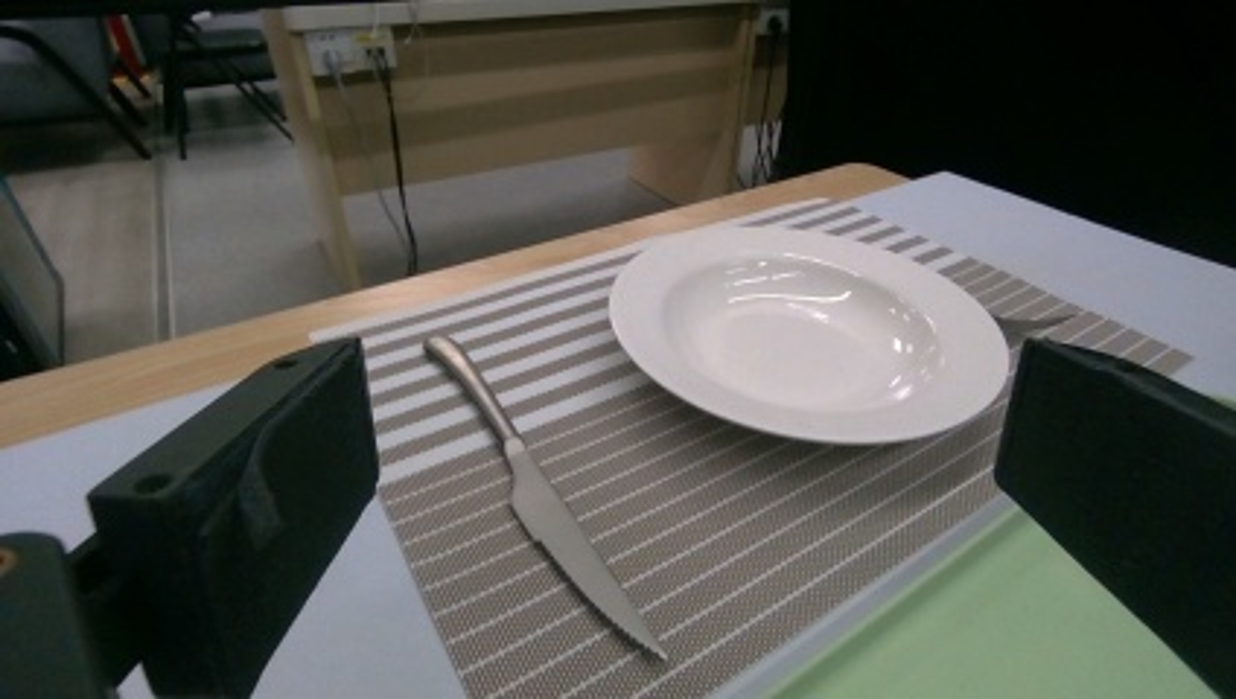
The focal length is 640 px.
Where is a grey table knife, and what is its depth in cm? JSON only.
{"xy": [537, 505], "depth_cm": 27.7}
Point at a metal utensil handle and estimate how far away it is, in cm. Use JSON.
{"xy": [444, 350], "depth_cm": 36.2}
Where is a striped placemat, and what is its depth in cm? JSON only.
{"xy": [744, 522], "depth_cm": 27.7}
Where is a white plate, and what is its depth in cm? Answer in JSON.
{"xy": [800, 330], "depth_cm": 38.9}
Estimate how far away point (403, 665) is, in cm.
22.2
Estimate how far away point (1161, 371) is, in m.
0.37
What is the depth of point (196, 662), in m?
0.06
